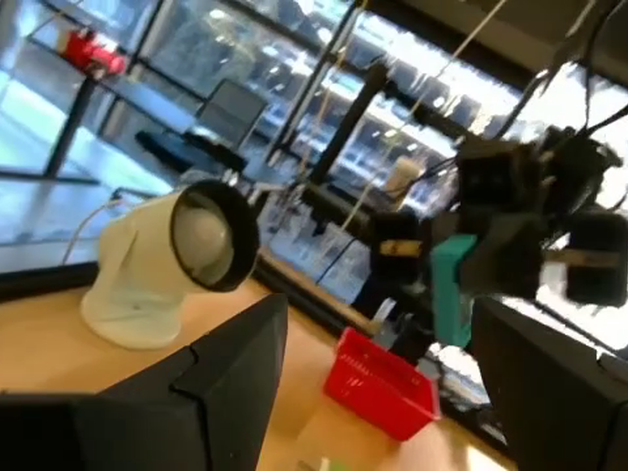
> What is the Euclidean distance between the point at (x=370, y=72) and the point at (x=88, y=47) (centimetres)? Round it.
188 cm
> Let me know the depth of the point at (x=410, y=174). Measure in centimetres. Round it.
157 cm
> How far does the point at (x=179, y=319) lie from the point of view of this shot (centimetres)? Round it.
52 cm
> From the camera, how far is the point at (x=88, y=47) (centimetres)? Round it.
238 cm
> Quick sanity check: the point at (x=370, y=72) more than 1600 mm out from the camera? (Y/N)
N
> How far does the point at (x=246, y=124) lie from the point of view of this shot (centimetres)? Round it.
317 cm
